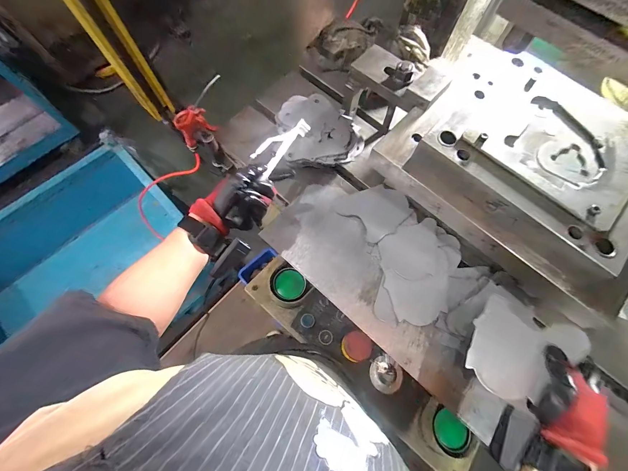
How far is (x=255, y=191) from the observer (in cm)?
42.8

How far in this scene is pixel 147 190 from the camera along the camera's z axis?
3.400 feet

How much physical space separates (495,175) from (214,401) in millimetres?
460

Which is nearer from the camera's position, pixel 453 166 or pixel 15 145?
pixel 453 166

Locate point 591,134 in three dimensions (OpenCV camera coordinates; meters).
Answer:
(0.441, -0.161, 0.445)

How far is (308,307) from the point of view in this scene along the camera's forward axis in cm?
61.3

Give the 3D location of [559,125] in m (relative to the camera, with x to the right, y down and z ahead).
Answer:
(0.394, -0.177, 0.449)

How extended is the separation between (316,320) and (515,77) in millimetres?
583

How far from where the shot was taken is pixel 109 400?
0.186m

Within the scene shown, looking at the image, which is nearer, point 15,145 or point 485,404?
point 485,404

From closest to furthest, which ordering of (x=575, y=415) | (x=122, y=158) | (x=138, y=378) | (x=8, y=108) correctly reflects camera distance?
(x=138, y=378) < (x=575, y=415) < (x=122, y=158) < (x=8, y=108)

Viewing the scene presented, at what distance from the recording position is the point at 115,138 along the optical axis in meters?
1.218

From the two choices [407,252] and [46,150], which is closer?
[407,252]

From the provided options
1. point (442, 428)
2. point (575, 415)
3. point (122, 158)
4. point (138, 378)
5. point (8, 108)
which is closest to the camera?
point (138, 378)

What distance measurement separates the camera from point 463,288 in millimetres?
535

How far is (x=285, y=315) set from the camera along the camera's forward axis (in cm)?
60.0

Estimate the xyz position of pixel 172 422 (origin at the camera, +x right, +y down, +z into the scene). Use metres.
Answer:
(-0.097, 0.128, 0.191)

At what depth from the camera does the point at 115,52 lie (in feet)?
1.590

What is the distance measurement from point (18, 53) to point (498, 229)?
2358 mm

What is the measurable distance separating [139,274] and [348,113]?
542mm

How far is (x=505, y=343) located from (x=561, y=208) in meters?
0.212

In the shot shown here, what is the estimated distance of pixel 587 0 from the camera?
22.2 cm

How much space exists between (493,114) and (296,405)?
1.661ft
